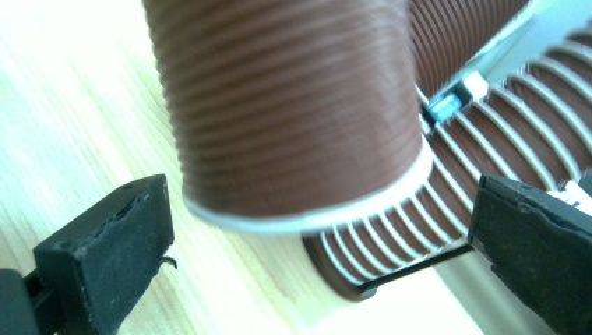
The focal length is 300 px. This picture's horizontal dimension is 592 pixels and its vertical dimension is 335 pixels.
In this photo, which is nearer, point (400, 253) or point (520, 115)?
point (520, 115)

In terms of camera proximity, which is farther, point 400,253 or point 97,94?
point 400,253

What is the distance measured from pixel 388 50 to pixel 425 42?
14.0 centimetres

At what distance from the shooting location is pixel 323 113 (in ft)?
0.231

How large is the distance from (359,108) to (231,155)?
0.111 ft

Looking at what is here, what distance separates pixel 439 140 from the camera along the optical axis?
0.748 ft

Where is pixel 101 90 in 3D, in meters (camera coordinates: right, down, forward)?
(-0.125, -0.050, 0.194)

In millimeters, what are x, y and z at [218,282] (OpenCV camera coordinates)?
(-44, 66, 172)

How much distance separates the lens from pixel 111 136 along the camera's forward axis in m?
0.177

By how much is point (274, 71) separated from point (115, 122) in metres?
0.160

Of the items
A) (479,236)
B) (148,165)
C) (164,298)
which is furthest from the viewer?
(148,165)

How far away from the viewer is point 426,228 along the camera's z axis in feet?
0.737

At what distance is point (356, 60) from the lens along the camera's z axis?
0.231 ft

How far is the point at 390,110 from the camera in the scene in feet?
0.257

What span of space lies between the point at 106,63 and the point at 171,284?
0.161 m

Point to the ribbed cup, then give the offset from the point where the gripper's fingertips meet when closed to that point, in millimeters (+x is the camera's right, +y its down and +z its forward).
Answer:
(285, 105), offset (-11, -21, -43)

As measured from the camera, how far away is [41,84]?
0.163 meters

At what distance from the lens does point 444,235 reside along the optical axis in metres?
0.226
